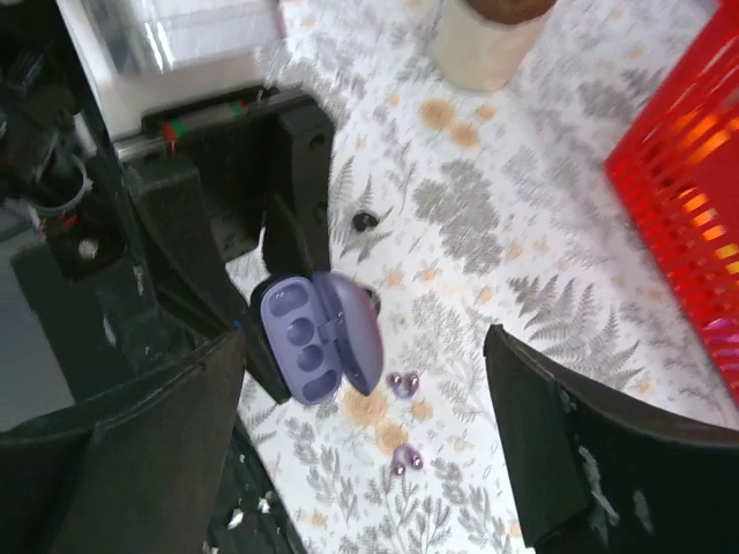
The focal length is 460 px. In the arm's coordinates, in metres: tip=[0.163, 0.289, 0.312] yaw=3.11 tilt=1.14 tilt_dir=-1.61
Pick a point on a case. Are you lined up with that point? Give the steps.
Case: pixel (319, 323)
Where the gripper would land if lowered vertically: (365, 356)
Error right in the picture ≈ -0.020 m
Error up in the picture ≈ 0.015 m
Picture right, in the arm's axes = (cos(yaw), sin(yaw)) = (cos(3.11), sin(3.11)) = (-1.000, 0.032)
Picture up, in the arm's axes = (-sin(yaw), cos(yaw)) = (-0.032, -1.000)
Move = error right × picture right + error up × picture up = -0.020 × (-1.000, 0.032) + 0.015 × (-0.032, -1.000) = (0.020, -0.016) m
Goal = tip + move = (0.163, 0.289) + (0.020, -0.016) = (0.183, 0.273) m
Distance to move = √(0.020² + (-0.016)²) = 0.026 m
Lined up (within 0.02 m)? 0.026 ≥ 0.02, so no
